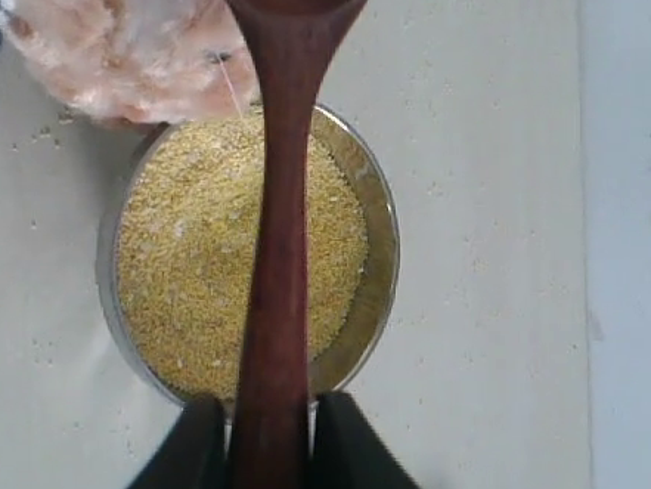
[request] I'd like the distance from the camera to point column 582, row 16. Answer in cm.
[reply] 50.9 cm
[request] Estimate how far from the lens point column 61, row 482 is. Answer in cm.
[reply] 31.3 cm
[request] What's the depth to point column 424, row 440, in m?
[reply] 0.444 m
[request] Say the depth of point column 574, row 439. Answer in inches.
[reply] 20.9 in
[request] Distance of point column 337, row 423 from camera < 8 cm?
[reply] Nope
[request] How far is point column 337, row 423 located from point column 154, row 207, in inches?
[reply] 7.7 in
